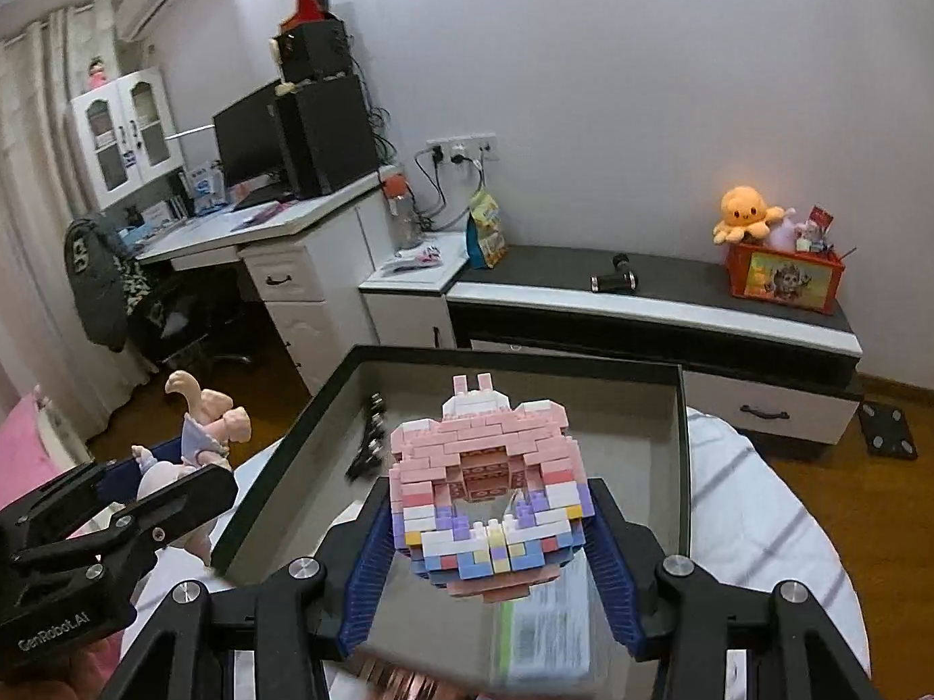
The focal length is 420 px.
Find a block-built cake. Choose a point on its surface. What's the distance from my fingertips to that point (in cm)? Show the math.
Where the fingertips would meet: at (491, 499), depth: about 12.9 cm
Block-built cake: at (489, 450), depth: about 10.6 cm
Forward = object depth - fingertip depth = 10.6 - 12.9 = -2.3 cm
Right of the fingertips: about -0.1 cm
Down from the fingertips: about -2.0 cm
Straight-line distance = sqrt(forward^2 + right^2 + down^2) = sqrt((-2.3)^2 + (-0.1)^2 + (-2.0)^2) = 3.0 cm
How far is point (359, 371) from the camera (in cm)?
37.0
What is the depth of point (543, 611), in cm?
19.3
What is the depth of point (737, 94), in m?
0.781
